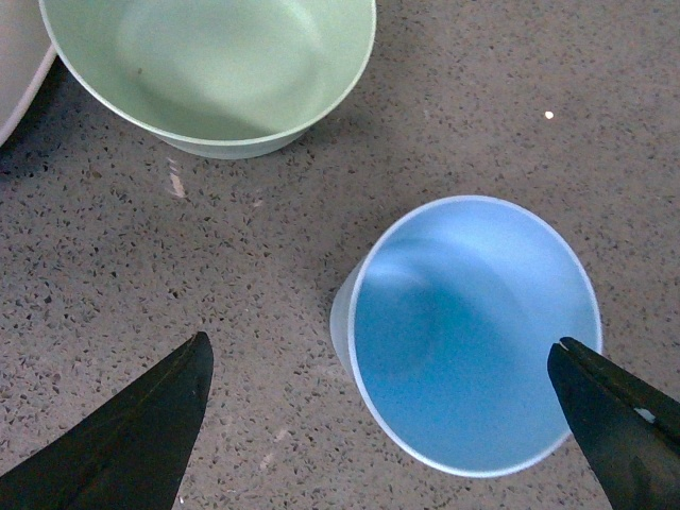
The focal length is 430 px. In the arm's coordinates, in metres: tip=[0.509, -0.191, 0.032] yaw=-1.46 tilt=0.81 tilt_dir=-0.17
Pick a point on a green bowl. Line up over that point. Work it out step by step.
Green bowl: pixel (227, 79)
Spot straight below the gripper: (356, 352)
Error right in the image ~ -0.041 m
Error up in the image ~ 0.127 m
Image right, in the arm's axes = (cos(yaw), sin(yaw)) = (cos(-1.46), sin(-1.46)) = (0.111, -0.994)
Image up, in the arm's axes = (-sin(yaw), cos(yaw)) = (0.994, 0.111)
Move = error right * image right + error up * image up = -0.041 * (0.111, -0.994) + 0.127 * (0.994, 0.111) = (0.122, 0.055) m
New position = tip + move = (0.509, -0.191) + (0.122, 0.055) = (0.631, -0.136) m
Length of the move = sqrt(0.122**2 + 0.055**2) = 0.134 m
Lined up already (within 0.02 m)? 0.134 >= 0.02, so no
